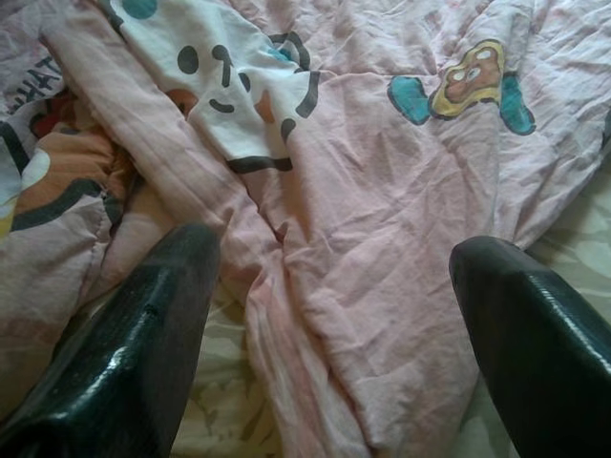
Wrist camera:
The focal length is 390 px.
Question: Let me know the depth of point (221, 395). Give it in centimetres. Number only.
Answer: 23.3

Question: How far from the camera would you say point (203, 21) is? Give it in centimetres. Number only.
Answer: 30.3

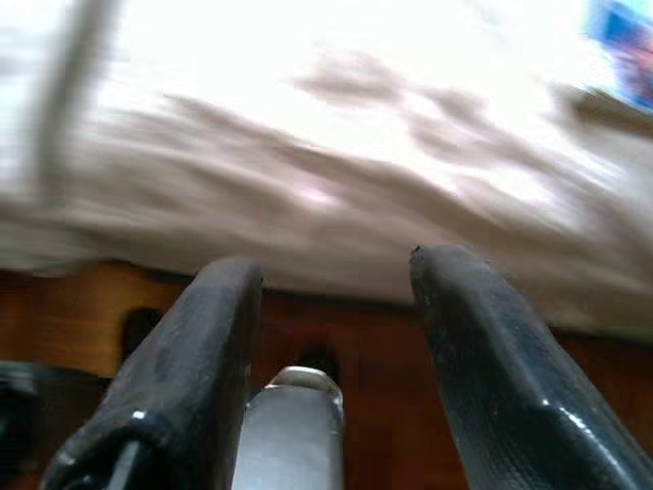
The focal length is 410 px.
Question: Let me know the depth of point (63, 175). Give it in centimetres. Number only.
Answer: 29.3

Question: How far from the camera would you say point (241, 384) is? Give it in centimetres. Number only.
Answer: 7.3

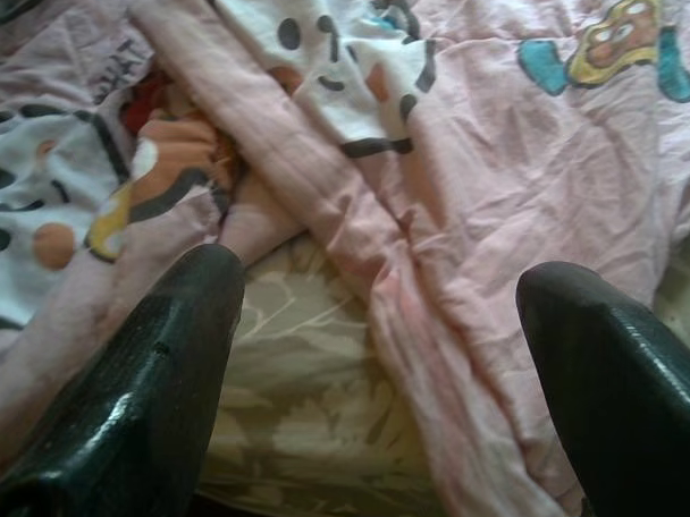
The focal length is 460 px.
Question: Let me know the depth of point (166, 163). Give it in centimetres. Number only.
Answer: 27.0

Question: How far from the camera would you say point (47, 116) is? Give it in centimetres. Number only.
Answer: 34.7

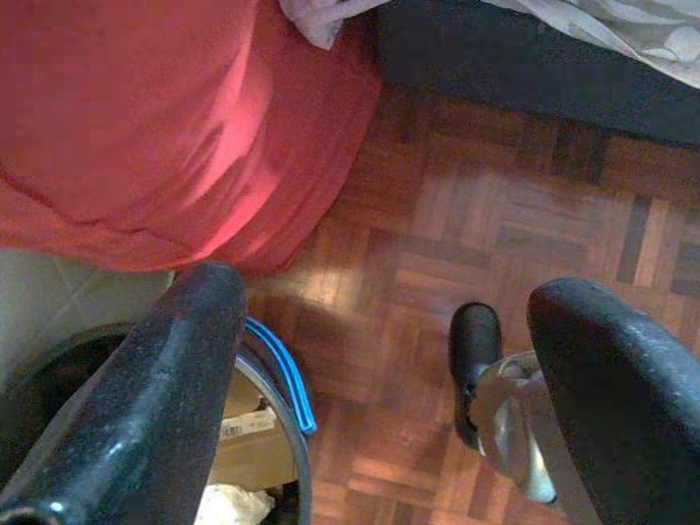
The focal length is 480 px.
Question: Let me know the depth of point (41, 370). Give it in centimetres. Number only.
Answer: 44.9

Question: How far from the camera would you say point (238, 88) is? Give it in centimetres. Number only.
Answer: 31.1

